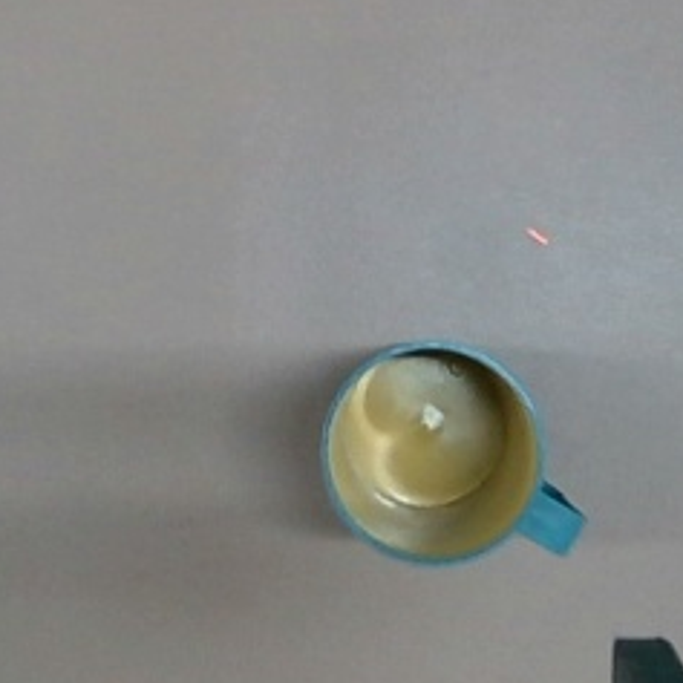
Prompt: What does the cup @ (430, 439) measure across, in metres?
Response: ~0.095 m

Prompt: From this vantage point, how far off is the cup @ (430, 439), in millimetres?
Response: ~501 mm

